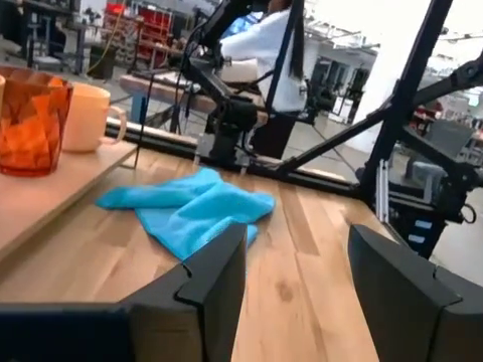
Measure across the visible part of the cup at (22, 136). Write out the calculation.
Actual span ≈ 13.3 cm
Endpoints: (18, 175), (29, 70)
Span in pixels = √((29 − 18)² + (175 − 70)²) = 106 px
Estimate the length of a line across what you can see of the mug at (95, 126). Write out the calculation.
Actual span ≈ 9.6 cm
Endpoints: (91, 151), (103, 90)
Span in pixels = √((103 − 91)² + (151 − 90)²) = 62 px
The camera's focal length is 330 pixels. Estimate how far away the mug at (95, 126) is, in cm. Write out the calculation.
Depth = focal length × actual span ÷ span in pixels = 330 × 9.6 ÷ 62 = 51.1 cm
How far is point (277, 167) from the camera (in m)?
0.796
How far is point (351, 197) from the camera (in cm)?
82.5
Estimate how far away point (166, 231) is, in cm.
42.1
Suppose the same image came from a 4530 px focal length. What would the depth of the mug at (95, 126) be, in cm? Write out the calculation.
Depth = focal length × actual span ÷ span in pixels = 4530 × 9.6 ÷ 62 = 701.4 cm
